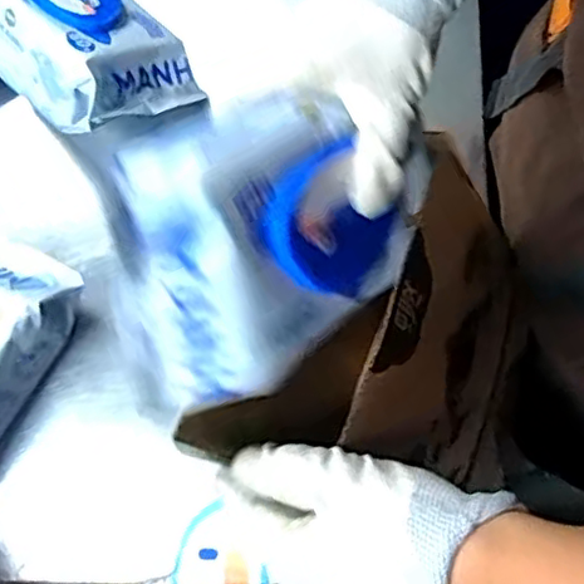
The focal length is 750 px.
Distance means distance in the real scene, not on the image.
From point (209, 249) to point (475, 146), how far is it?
378 millimetres

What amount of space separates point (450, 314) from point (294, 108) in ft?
0.515

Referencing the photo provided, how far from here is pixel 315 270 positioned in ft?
1.174

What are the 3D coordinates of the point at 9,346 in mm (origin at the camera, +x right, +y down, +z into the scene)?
(-188, 33, 534)

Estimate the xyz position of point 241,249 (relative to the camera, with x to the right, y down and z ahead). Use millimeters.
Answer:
(-20, -20, 325)

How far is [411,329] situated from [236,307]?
0.106 metres

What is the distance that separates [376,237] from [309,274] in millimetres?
51

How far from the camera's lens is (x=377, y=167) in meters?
0.361

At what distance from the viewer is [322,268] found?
0.360 meters

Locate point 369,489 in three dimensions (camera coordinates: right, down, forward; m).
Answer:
(0.036, 0.084, 0.335)

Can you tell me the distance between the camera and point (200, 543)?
0.547 metres

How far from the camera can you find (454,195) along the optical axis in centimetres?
41.5

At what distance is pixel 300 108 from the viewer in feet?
1.175

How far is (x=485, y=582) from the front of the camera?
307 mm

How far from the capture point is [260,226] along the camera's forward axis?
330mm

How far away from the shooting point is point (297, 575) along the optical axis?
0.351 metres
